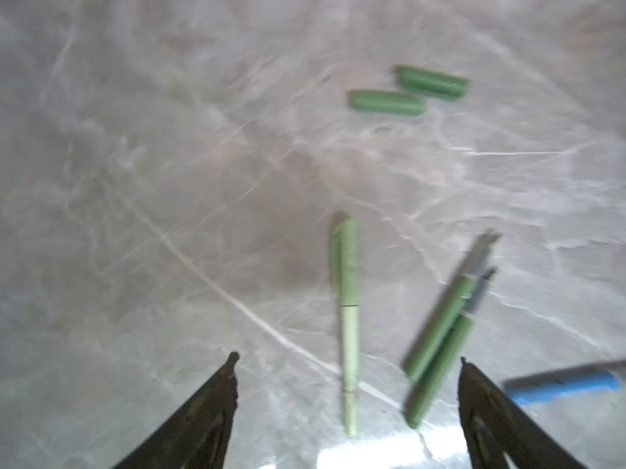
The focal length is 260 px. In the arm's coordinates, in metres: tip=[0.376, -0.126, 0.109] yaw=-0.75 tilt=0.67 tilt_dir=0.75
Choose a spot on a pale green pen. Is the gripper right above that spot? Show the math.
Pale green pen: at (350, 353)
Spot straight below the gripper: (337, 336)
Error right in the image ≈ 0.010 m
Error up in the image ≈ -0.010 m
Image right, in the arm's axes = (cos(yaw), sin(yaw)) = (cos(-0.75), sin(-0.75)) = (0.732, -0.682)
Image up, in the arm's axes = (-sin(yaw), cos(yaw)) = (0.682, 0.732)
Move = error right × image right + error up × image up = 0.010 × (0.732, -0.682) + (-0.010) × (0.682, 0.732) = (0.000, -0.014) m
Target = tip + move = (0.376, -0.126) + (0.000, -0.014) = (0.376, -0.140) m
Length of the move = √(0.000² + (-0.014)²) = 0.014 m
Lined up (within 0.02 m)? 0.014 < 0.02, so yes
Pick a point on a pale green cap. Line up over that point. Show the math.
Pale green cap: at (346, 260)
Spot straight below the gripper: (337, 336)
Error right in the image ≈ 0.006 m
Error up in the image ≈ 0.051 m
Image right, in the arm's axes = (cos(yaw), sin(yaw)) = (cos(-0.75), sin(-0.75)) = (0.732, -0.682)
Image up, in the arm's axes = (-sin(yaw), cos(yaw)) = (0.682, 0.732)
Move = error right × image right + error up × image up = 0.006 × (0.732, -0.682) + 0.051 × (0.682, 0.732) = (0.039, 0.033) m
Target = tip + move = (0.376, -0.126) + (0.039, 0.033) = (0.415, -0.093) m
Length of the move = √(0.039² + 0.033²) = 0.051 m
Lined up already (within 0.02 m)? 0.051 ≥ 0.02, so no
